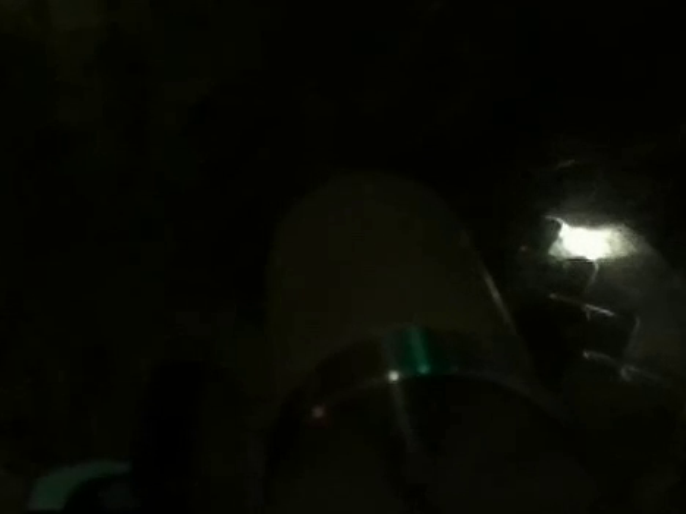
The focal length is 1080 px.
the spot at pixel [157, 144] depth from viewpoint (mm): 217
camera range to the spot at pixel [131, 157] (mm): 217
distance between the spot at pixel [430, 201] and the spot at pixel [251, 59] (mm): 45
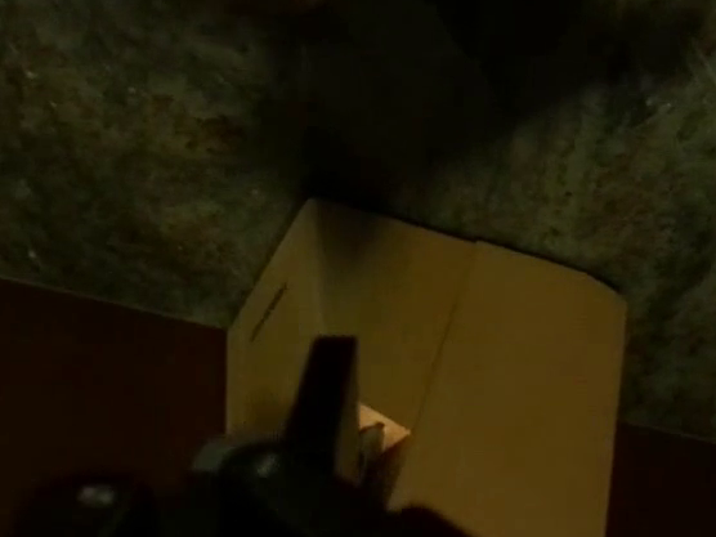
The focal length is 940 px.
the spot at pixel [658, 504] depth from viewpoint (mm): 606
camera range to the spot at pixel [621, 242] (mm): 484
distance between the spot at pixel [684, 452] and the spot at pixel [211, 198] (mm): 386
